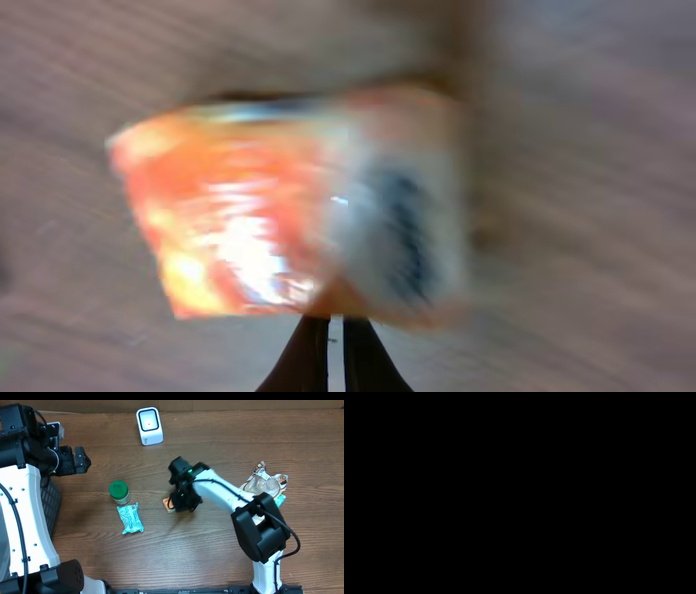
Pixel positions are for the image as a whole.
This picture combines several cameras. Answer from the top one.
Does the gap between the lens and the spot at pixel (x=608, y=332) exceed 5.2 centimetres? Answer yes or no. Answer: Yes.
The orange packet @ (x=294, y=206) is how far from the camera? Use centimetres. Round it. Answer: 8 centimetres.
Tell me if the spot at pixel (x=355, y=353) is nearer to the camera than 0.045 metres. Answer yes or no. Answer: No.
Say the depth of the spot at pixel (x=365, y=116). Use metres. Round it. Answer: 0.08 metres.
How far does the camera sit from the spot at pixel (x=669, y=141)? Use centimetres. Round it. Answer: 8 centimetres.
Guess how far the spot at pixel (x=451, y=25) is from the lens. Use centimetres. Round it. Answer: 8 centimetres.
